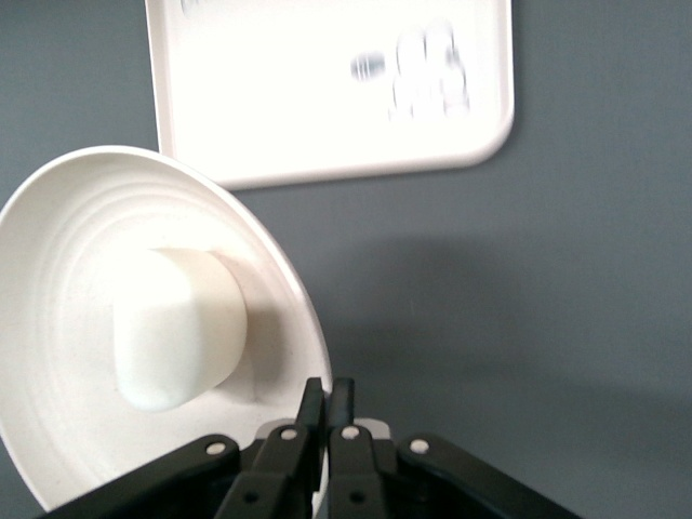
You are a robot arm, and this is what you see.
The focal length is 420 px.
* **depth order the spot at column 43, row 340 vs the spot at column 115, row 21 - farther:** spot at column 115, row 21
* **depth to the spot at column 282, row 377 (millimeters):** 177
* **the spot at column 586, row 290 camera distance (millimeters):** 277
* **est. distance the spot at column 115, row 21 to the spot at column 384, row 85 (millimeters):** 279
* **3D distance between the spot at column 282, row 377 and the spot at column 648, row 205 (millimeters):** 246
